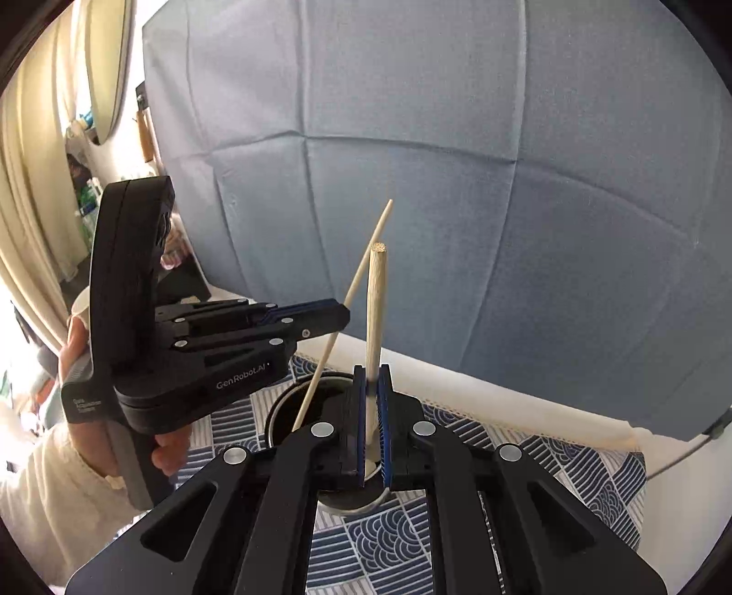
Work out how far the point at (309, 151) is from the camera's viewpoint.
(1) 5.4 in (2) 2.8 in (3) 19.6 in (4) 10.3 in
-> 4
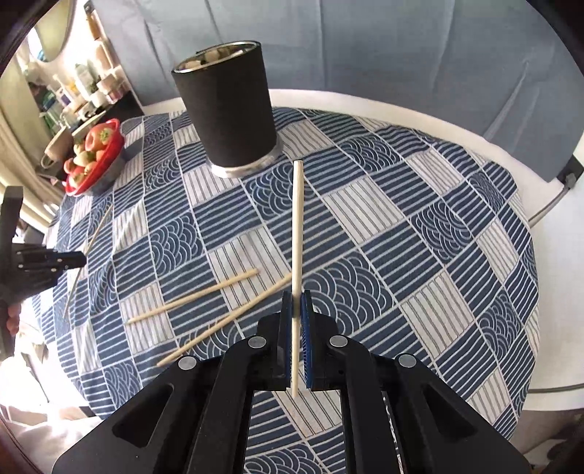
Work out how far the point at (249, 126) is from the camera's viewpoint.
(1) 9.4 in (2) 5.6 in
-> 1
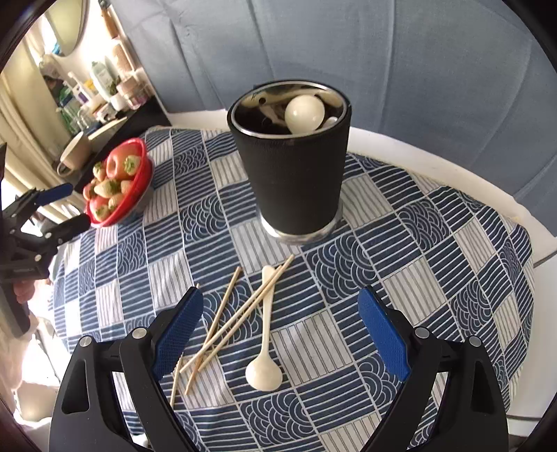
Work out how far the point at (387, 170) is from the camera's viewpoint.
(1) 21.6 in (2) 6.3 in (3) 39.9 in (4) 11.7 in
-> 4
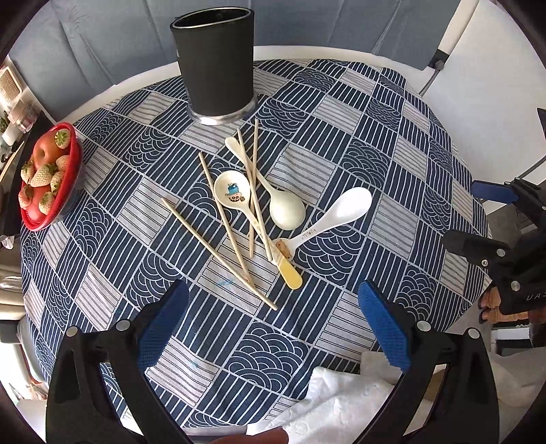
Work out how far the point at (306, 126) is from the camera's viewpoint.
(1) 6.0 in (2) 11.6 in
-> 2
